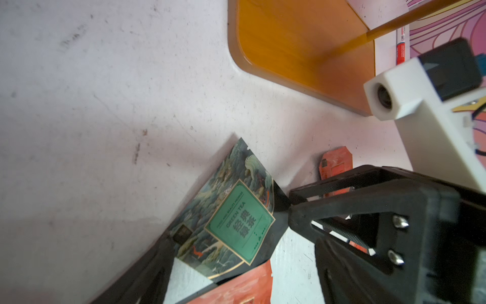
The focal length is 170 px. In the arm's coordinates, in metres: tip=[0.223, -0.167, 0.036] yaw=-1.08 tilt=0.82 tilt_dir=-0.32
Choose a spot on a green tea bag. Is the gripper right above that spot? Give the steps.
Green tea bag: pixel (237, 219)
Where the gripper would land: (223, 232)
Offset right in the image ≈ 0.010 m
Offset up in the image ≈ 0.006 m
Image right, in the arm's axes = (cos(yaw), sin(yaw)) = (cos(-1.08), sin(-1.08)) = (0.471, -0.882)
Image up, in the arm's axes = (-sin(yaw), cos(yaw)) = (0.882, 0.471)
Move = offset right * image right + offset up * image up = 0.010 * (0.471, -0.882) + 0.006 * (0.882, 0.471) = (0.010, -0.006) m
Goal = tip + move = (0.223, -0.167) + (0.010, -0.006) = (0.233, -0.173) m
Distance to move = sqrt(0.010^2 + (-0.006)^2) = 0.012 m
Lined up (within 0.02 m)? 0.012 < 0.02, so yes
